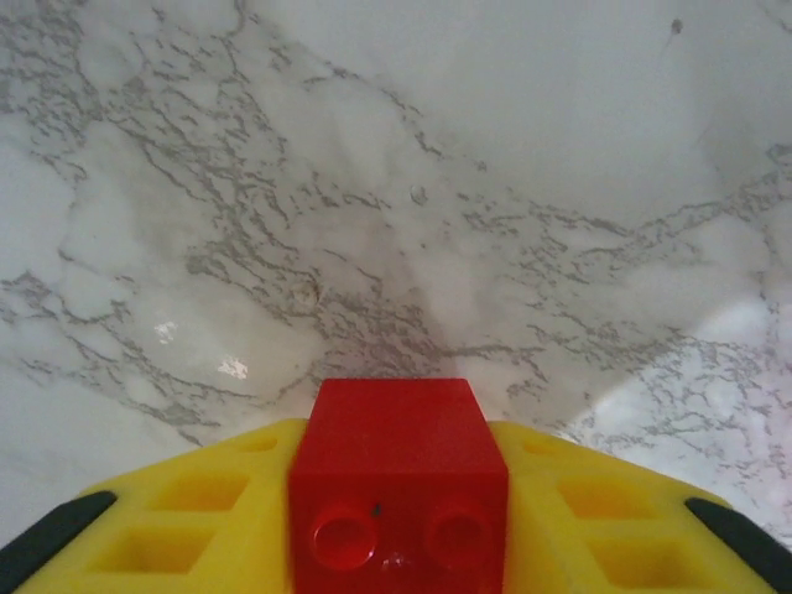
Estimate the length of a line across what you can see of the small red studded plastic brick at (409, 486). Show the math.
Physical size ≈ 3.1 cm
Edges: (287, 486), (507, 486)
Size in pixels = 507 − 287 = 220 px
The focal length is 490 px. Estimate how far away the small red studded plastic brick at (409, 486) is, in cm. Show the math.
Distance from the camera = focal length × physical size ÷ size in pixels = 490 × 3.1 ÷ 220 = 6.9 cm
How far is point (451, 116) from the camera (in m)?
0.10
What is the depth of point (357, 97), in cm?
9.6
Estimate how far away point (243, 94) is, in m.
0.10
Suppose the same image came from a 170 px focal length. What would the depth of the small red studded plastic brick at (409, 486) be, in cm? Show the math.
Distance from the camera = focal length × physical size ÷ size in pixels = 170 × 3.1 ÷ 220 = 2.4 cm
